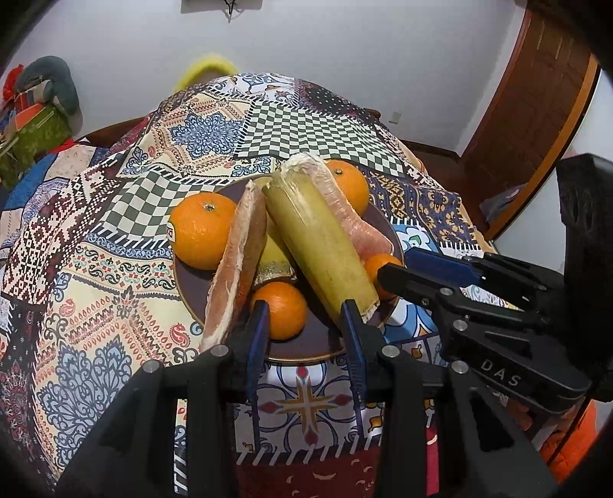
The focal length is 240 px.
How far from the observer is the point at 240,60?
3.031 ft

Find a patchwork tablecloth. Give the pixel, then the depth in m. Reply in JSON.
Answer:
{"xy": [114, 306], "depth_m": 0.133}

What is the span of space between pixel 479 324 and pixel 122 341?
213mm

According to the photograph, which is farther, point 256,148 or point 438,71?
point 438,71

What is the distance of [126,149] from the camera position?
23.4cm

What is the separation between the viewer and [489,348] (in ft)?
0.209

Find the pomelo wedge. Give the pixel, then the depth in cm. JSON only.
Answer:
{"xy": [233, 264], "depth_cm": 12.1}

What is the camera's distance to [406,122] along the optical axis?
1.502 meters

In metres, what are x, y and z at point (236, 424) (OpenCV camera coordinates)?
(-0.044, 0.110, 0.111)

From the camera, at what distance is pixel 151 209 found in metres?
0.205

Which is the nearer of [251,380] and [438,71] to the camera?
[251,380]

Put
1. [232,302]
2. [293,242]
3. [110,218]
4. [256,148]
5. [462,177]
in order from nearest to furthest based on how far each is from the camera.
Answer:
[232,302]
[293,242]
[110,218]
[256,148]
[462,177]

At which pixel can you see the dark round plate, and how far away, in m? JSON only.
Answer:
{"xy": [290, 354], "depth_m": 0.134}

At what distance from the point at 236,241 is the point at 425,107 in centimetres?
189.5

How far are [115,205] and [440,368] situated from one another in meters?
0.276

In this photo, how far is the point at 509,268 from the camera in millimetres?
121

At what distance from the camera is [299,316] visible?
0.141 m

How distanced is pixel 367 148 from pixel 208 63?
114.4 cm

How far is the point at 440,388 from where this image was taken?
0.060m

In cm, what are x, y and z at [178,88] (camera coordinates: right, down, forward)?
(-70.9, -87.4, 93.1)
